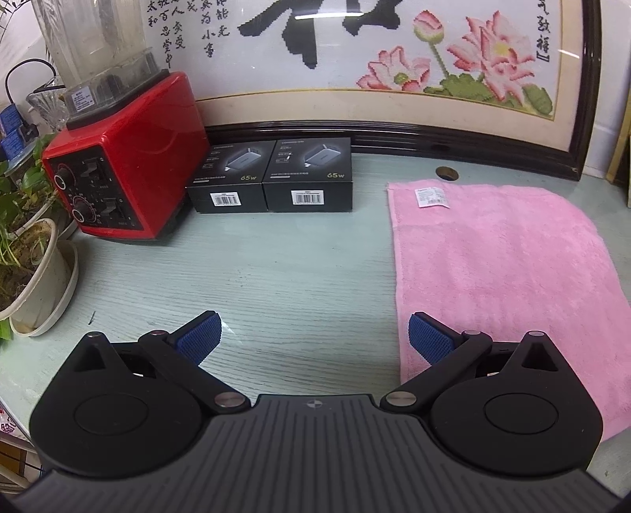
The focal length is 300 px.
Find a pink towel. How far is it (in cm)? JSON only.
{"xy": [507, 262], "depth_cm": 27.0}
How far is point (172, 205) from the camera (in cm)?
33.6
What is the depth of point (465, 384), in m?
0.063
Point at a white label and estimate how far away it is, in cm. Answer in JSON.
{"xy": [299, 196], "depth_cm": 34.3}
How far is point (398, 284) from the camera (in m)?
0.274
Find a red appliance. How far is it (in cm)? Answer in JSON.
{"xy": [121, 171], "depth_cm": 24.7}
